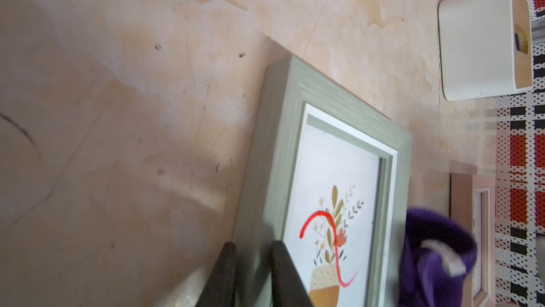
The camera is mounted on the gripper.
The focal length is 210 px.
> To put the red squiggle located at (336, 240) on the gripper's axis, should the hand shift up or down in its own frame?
Shift down.
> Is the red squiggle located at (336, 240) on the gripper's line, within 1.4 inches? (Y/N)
N
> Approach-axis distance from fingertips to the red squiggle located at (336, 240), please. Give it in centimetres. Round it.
Something like 3 centimetres.
